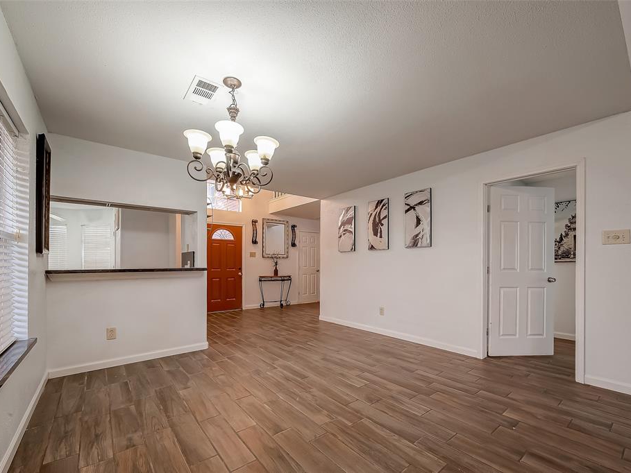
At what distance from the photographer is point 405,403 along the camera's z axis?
2343 millimetres

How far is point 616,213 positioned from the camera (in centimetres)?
259

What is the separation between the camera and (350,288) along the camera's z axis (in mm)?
5191

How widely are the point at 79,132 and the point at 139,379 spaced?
7.99ft

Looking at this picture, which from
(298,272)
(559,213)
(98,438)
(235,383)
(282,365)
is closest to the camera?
(98,438)

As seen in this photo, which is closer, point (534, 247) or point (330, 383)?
point (330, 383)

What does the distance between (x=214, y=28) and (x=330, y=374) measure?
9.42ft

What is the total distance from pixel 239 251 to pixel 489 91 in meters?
5.78

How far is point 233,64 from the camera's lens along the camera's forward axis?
6.21ft

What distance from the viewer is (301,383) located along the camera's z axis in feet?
8.94

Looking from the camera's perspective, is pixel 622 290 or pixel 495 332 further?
pixel 495 332

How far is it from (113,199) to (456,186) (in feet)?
13.0

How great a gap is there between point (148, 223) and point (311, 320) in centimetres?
321

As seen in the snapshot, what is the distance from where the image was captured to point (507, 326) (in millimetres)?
3509

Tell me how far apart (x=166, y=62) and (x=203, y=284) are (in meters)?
2.65

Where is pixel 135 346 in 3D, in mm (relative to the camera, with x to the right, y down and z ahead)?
(-1986, 1217, 3322)

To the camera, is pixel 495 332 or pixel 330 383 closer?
pixel 330 383

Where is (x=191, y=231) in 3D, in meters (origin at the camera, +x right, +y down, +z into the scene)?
(-1.62, -0.06, 3.92)

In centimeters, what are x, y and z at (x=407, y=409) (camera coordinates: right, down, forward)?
(69, 129, 225)

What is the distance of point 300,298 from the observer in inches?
309

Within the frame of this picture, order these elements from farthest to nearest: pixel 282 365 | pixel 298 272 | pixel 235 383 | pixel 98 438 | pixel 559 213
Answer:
pixel 298 272 > pixel 559 213 > pixel 282 365 > pixel 235 383 > pixel 98 438

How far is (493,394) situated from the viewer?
2500 millimetres

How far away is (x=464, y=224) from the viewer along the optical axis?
3651 millimetres
